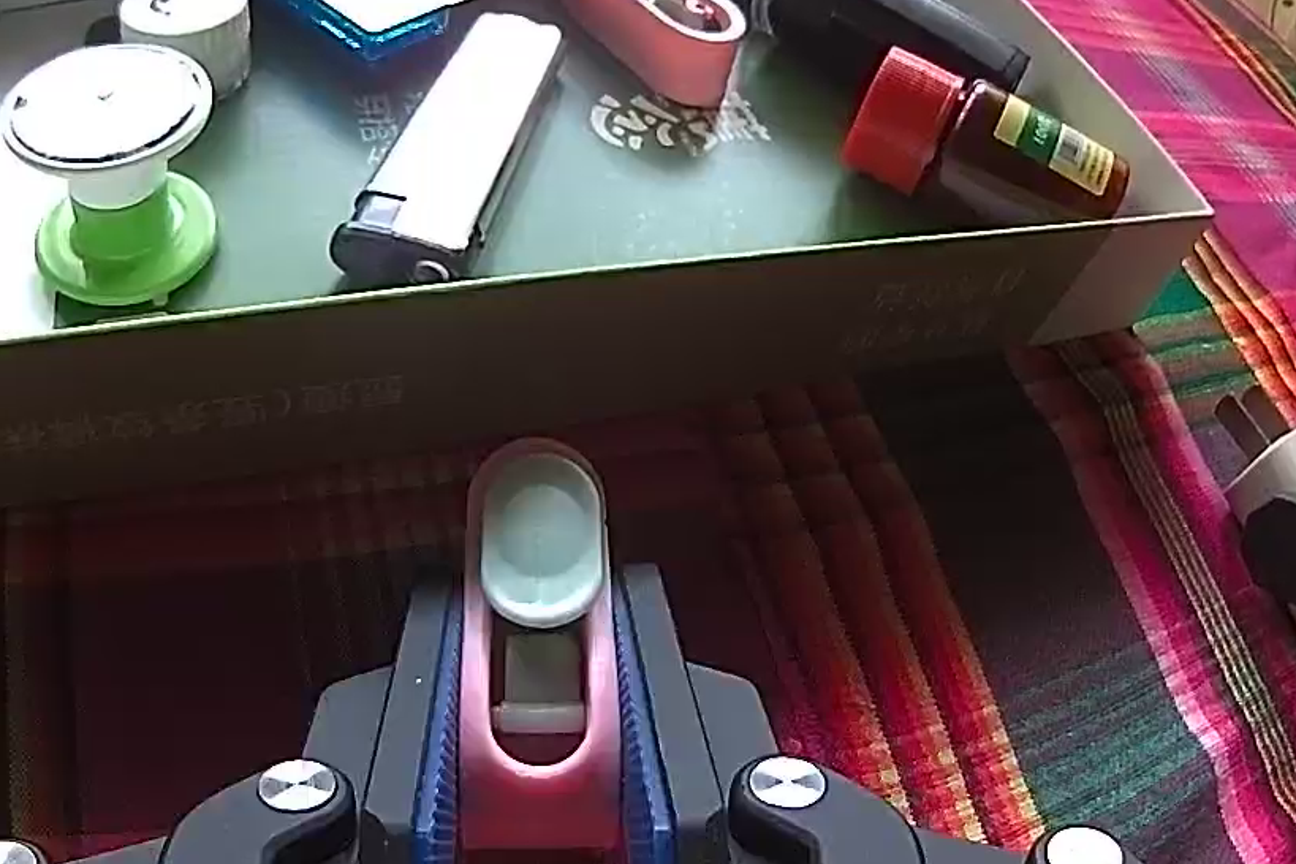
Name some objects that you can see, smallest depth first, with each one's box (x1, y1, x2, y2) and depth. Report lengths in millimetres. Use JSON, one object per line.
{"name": "white round cap", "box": [478, 453, 608, 628], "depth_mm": 114}
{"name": "white round cap", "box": [3, 44, 214, 209], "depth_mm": 135}
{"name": "green and white plunger", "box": [5, 44, 217, 309], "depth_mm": 151}
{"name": "white lighter", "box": [331, 13, 562, 288], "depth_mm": 164}
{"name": "small red-capped bottle", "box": [843, 49, 1130, 222], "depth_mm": 170}

